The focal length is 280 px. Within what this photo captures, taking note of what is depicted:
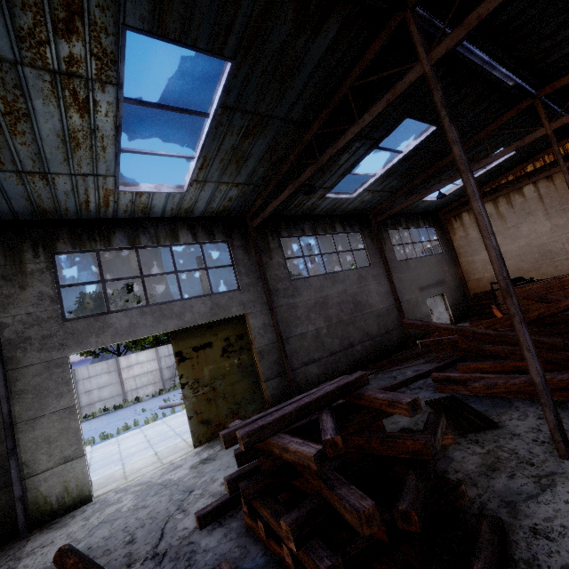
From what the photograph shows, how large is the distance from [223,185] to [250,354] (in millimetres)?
6206

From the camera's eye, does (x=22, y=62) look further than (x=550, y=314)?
No

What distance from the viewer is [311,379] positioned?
39.0 ft

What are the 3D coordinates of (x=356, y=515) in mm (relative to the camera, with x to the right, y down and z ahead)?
(749, 2384, 2939)

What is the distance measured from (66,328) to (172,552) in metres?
6.24

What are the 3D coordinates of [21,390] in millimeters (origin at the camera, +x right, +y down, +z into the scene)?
(-6677, 2700, 7230)

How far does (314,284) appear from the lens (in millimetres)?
13148

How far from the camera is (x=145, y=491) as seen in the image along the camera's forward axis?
7.27 metres

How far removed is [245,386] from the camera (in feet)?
34.6

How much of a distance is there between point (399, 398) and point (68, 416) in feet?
27.4

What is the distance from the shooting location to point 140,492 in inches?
287

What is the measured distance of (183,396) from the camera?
30.7 ft

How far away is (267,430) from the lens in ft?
14.5

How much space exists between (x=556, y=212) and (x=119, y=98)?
839 inches

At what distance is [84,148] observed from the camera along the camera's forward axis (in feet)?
21.4

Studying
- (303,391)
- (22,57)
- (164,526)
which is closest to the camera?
(22,57)

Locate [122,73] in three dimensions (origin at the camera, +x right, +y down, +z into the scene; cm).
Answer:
(-297, -386, 520)

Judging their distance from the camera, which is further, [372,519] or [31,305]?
[31,305]

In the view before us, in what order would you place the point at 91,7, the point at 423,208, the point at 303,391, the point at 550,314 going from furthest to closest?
the point at 423,208 → the point at 303,391 → the point at 550,314 → the point at 91,7

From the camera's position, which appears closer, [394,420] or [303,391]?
[394,420]

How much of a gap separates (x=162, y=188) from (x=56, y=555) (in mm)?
8683

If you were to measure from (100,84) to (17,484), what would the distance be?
8.97 metres

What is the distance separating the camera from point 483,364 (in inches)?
323
